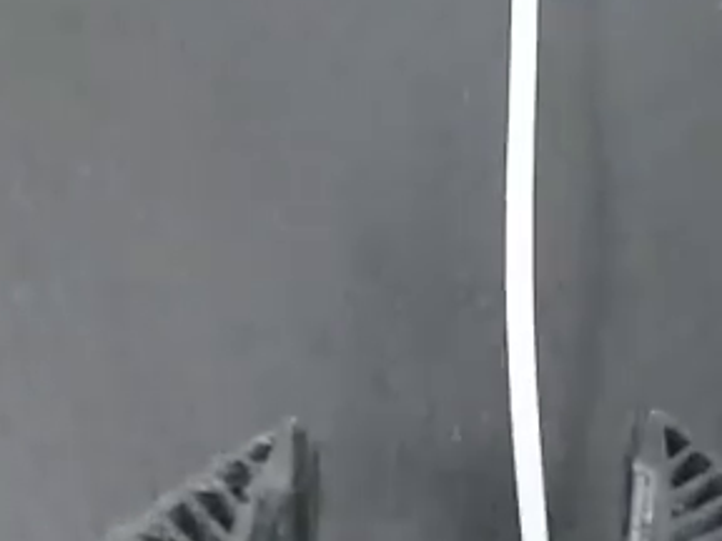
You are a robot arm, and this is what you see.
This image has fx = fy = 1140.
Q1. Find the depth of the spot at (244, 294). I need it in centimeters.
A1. It's roughly 14.9cm from the lens.

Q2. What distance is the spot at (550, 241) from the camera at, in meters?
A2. That's 0.148m.

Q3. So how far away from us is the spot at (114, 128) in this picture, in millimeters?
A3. Maybe 154mm.

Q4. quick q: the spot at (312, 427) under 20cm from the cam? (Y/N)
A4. Y

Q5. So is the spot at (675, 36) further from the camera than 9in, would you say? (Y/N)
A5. N

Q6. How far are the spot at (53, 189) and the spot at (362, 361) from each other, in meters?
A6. About 0.047m.

